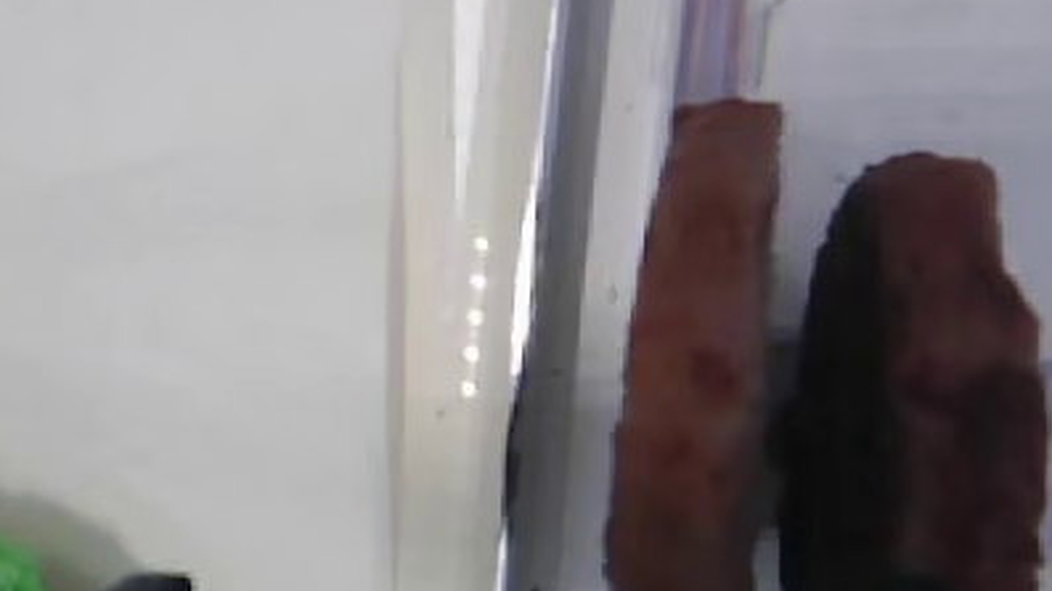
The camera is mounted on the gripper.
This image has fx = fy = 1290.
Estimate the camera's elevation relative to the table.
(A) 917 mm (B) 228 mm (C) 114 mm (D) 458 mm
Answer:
(B)
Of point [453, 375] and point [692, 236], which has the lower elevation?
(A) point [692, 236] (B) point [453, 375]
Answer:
(B)
